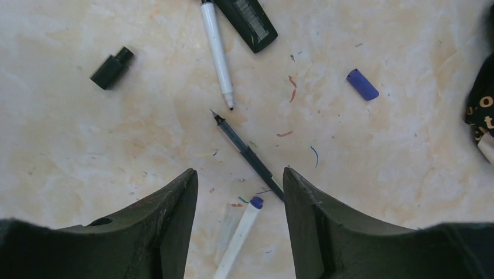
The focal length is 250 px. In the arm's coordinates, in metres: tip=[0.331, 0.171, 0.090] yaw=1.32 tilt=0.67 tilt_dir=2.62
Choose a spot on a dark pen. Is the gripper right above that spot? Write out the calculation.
Dark pen: at (247, 153)
Going straight down, the gripper lands at: (224, 146)
Gap right in the picture ~ 0.019 m
Gap up in the picture ~ -0.005 m
Picture right, in the arm's axes = (cos(yaw), sin(yaw)) = (cos(1.32), sin(1.32)) = (0.248, 0.969)
Picture up, in the arm's axes = (-sin(yaw), cos(yaw)) = (-0.969, 0.248)
Move = gap right * picture right + gap up * picture up = 0.019 * (0.248, 0.969) + (-0.005) * (-0.969, 0.248) = (0.010, 0.017) m
Target = tip + move = (0.331, 0.171) + (0.010, 0.017) = (0.341, 0.188) m
Length of the move = sqrt(0.010**2 + 0.017**2) = 0.01972 m
Lined up (within 0.02 m)? 0.01972 < 0.02, so yes
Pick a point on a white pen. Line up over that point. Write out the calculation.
White pen: at (218, 54)
Going straight down, the gripper lands at: (224, 146)
Gap right in the picture ~ -0.005 m
Gap up in the picture ~ 0.074 m
Picture right, in the arm's axes = (cos(yaw), sin(yaw)) = (cos(1.32), sin(1.32)) = (0.248, 0.969)
Picture up, in the arm's axes = (-sin(yaw), cos(yaw)) = (-0.969, 0.248)
Move = gap right * picture right + gap up * picture up = -0.005 * (0.248, 0.969) + 0.074 * (-0.969, 0.248) = (-0.073, 0.014) m
Target = tip + move = (0.331, 0.171) + (-0.073, 0.014) = (0.258, 0.185) m
Length of the move = sqrt((-0.073)**2 + 0.014**2) = 0.074 m
Lined up to begin with (within 0.02 m)? 0.074 >= 0.02, so no
